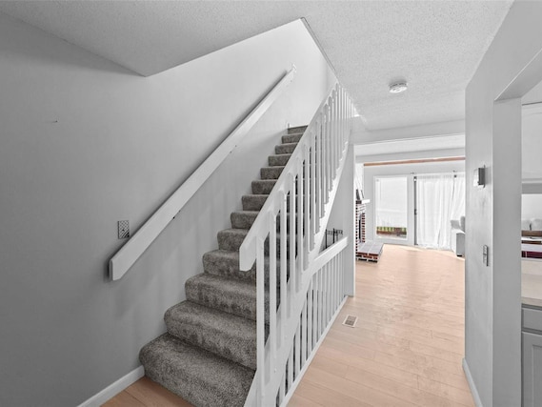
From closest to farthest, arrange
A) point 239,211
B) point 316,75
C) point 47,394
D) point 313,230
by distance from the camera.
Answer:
1. point 47,394
2. point 313,230
3. point 239,211
4. point 316,75

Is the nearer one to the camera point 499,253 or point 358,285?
point 499,253

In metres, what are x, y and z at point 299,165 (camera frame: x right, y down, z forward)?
(0.19, -0.26, 1.73)

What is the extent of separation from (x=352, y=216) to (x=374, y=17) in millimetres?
2550

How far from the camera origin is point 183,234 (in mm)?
2058

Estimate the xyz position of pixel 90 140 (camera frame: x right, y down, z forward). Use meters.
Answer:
(-1.07, -0.37, 1.46)

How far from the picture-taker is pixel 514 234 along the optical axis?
4.43 feet

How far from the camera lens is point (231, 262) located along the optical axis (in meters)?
2.09

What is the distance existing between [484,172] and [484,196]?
14 centimetres

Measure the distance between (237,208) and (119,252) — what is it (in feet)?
4.48

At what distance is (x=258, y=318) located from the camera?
1.31m

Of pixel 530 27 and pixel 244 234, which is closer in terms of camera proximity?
pixel 530 27

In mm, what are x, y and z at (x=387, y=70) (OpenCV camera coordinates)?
(780, -903, 1772)

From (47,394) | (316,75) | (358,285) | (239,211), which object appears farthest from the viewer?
(316,75)

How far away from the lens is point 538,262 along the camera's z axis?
1994 millimetres

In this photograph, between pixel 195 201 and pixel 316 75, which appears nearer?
pixel 195 201

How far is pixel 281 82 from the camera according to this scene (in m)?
3.38

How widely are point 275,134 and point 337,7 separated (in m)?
2.42

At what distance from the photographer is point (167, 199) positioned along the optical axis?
1.90 meters

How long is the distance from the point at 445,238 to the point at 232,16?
726 centimetres

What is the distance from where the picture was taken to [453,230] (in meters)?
6.18

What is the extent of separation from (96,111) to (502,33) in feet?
7.18

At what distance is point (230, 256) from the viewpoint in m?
2.15
